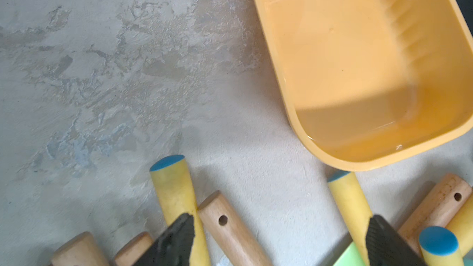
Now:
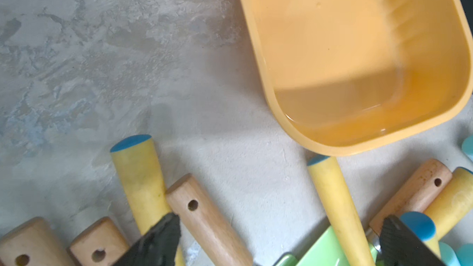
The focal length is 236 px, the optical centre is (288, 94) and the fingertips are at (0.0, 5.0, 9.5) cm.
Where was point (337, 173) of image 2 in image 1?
[357, 189]
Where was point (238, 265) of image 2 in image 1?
out of view
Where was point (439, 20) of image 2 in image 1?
[447, 39]
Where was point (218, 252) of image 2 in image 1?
out of view
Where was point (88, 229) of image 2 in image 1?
[130, 243]
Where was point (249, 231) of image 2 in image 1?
[273, 247]
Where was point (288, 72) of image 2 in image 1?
[307, 92]
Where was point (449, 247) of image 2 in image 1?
out of view
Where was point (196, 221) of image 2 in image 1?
[226, 235]
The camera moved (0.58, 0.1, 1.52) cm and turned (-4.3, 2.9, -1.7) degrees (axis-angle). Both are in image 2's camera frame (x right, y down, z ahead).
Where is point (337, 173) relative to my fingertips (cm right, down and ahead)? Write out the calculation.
In image 1: (357, 189)
Lens distortion: small
With the camera's turn undone = (357, 189) rotated by (4.3, -2.9, 1.7) degrees = (340, 170)
Disparity in x = 340 − 337 = 3 px, too small to triangulate
Depth by eye ≈ 18.4 cm
Right of the camera ≈ 3.9 cm
Down from the camera ≈ 5.8 cm
From the fingertips = (right, down, depth) − fingertips = (3.9, 5.8, 18.4) − (0.0, 5.0, 9.5) = (3.9, 0.8, 8.9) cm
Would the fingertips close on that exact spot? no
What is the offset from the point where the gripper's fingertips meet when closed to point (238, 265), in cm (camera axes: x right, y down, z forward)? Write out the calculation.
In image 1: out of view, so can't triangulate
Depth by eye ≈ 16.7 cm
Right of the camera ≈ -3.5 cm
Down from the camera ≈ 11.4 cm
From the fingertips = (right, down, depth) − fingertips = (-3.5, 11.4, 16.7) − (0.0, 5.0, 9.5) = (-3.5, 6.4, 7.2) cm
Would the fingertips close on that exact spot? no
